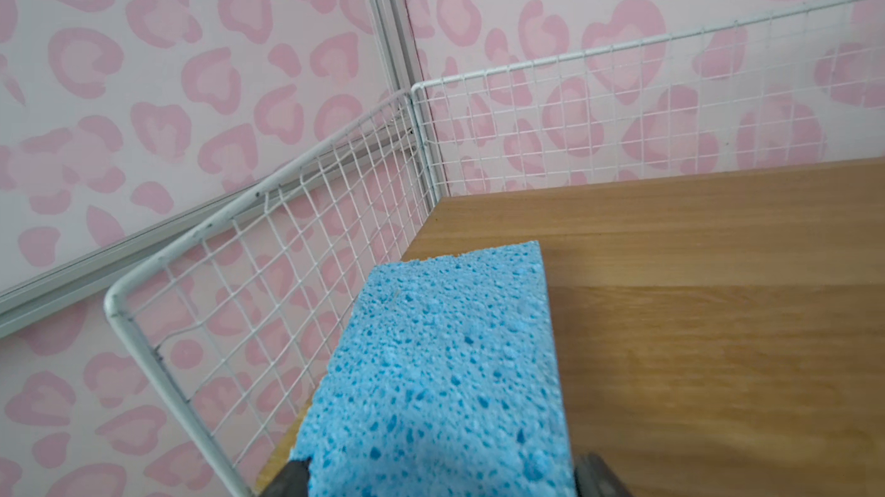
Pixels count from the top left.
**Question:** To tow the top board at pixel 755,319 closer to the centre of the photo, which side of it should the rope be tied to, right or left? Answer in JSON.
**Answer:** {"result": "left"}

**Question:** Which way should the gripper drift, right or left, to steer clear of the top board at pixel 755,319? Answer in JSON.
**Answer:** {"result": "left"}

